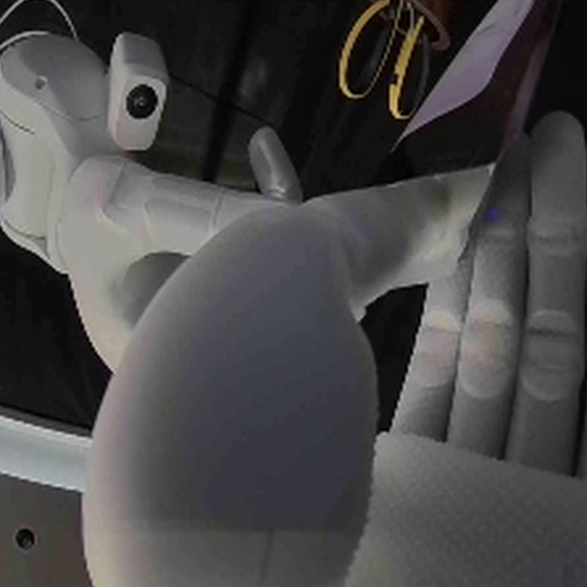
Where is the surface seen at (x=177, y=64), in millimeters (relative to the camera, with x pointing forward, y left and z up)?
(965, 364, 530)

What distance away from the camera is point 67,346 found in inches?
47.11

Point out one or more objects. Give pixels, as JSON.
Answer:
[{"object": "packet", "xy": [496, 59]}, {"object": "scissors", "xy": [396, 56]}]

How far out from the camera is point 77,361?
1.238 meters

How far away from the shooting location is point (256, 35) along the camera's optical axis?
98.6 centimetres

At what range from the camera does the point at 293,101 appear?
3.603 ft

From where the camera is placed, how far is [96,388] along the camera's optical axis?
4.304 ft

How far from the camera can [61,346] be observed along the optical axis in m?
1.191

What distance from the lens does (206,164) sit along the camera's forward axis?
1.152m

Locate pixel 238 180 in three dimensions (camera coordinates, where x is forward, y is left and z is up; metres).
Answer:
(1.194, 0.193, 0.303)

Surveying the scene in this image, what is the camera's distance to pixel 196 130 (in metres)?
1.091
